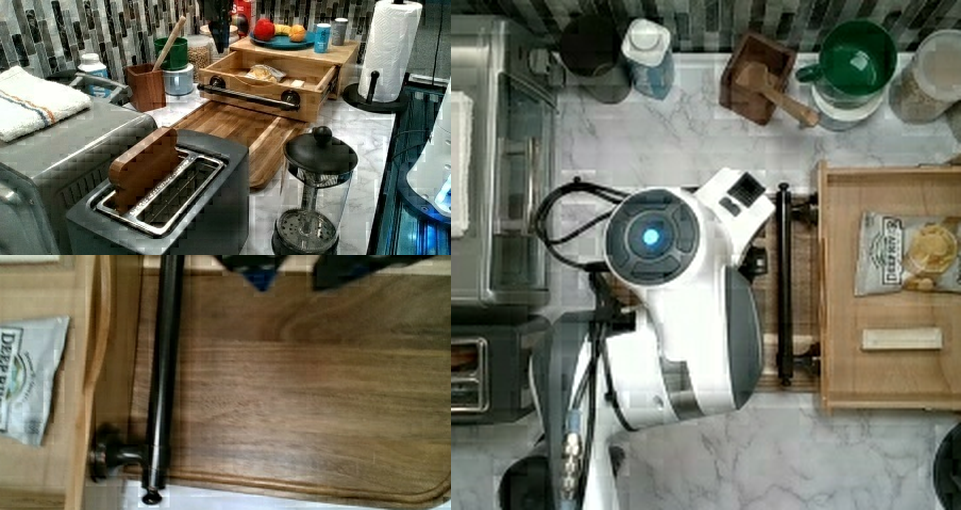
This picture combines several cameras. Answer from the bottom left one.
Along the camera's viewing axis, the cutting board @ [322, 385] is 392 mm out.
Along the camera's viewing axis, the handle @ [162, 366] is 342 mm out.
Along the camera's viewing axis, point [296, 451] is 388 mm out.
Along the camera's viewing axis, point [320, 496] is 381 mm out.
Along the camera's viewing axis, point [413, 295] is 392 mm out.
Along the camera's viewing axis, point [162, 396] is 339 mm out.
